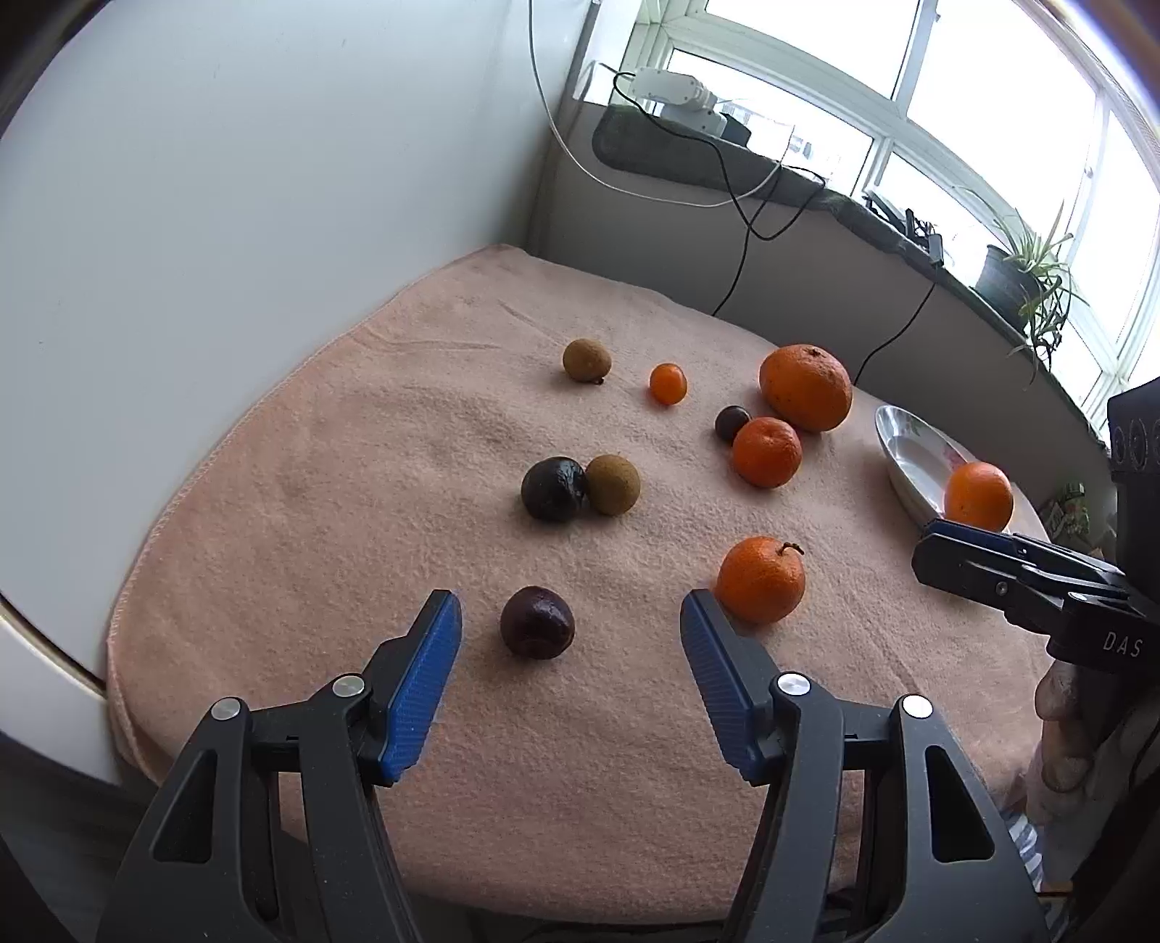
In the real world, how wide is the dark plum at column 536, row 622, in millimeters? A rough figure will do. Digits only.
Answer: 24
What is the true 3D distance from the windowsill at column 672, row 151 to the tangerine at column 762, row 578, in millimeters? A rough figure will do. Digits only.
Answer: 509
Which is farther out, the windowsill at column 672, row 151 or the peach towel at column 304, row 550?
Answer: windowsill
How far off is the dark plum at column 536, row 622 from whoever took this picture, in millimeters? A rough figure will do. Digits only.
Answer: 134
